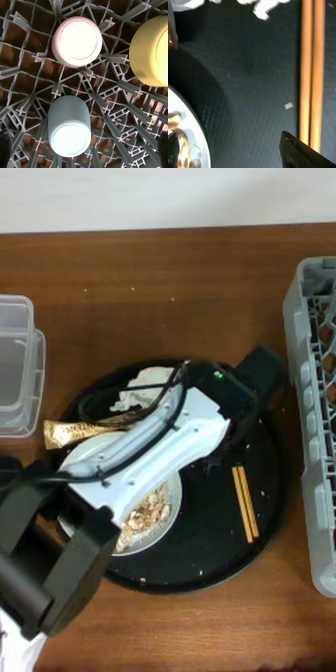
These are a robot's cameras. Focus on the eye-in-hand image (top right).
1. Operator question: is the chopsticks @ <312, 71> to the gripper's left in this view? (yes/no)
No.
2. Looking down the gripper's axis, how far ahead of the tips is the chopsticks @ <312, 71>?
Roughly 0.048 metres.
